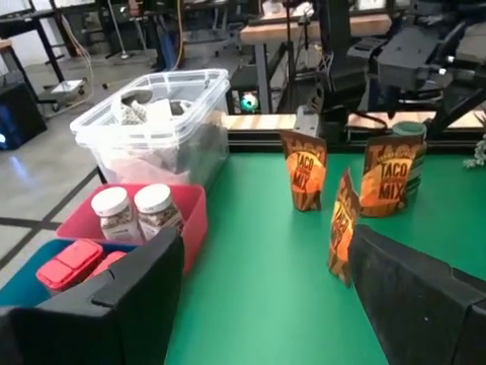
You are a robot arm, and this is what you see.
[request] Which way must you shift to be aligned with the dark green jar seen at [406, 128]: left or right?
[A] right
[B] left
[reply] A
[request] The white cap seen at [108, 203]: nearer than 20 centimetres to the end effector's fingertips?
[A] No
[B] Yes
[reply] A
[request] find the forward offset of the dark green jar seen at [406, 128] from the fingertips along the tool axis
[A] 4.5 centimetres
[B] 35.7 centimetres
[C] 9.0 centimetres
[D] 17.9 centimetres
[reply] B
